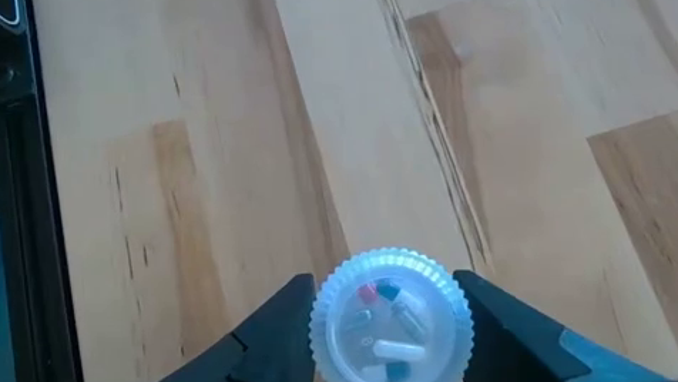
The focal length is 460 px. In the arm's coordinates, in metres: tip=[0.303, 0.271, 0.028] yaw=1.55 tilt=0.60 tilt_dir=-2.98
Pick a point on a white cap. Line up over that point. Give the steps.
White cap: pixel (392, 319)
Spot straight below the gripper: (388, 291)
Offset right in the image ≈ 0.001 m
Offset up in the image ≈ -0.006 m
Image right, in the arm's axes = (cos(yaw), sin(yaw)) = (cos(1.55), sin(1.55)) = (0.021, 1.000)
Image up, in the arm's axes = (-sin(yaw), cos(yaw)) = (-1.000, 0.021)
Move = offset right × image right + offset up × image up = 0.001 × (0.021, 1.000) + (-0.006) × (-1.000, 0.021) = (0.006, 0.001) m
Goal = tip + move = (0.303, 0.271) + (0.006, 0.001) = (0.309, 0.272) m
Distance to move = √(0.006² + 0.001²) = 0.006 m
Lined up to begin with (within 0.02 m)? 0.006 < 0.02, so yes
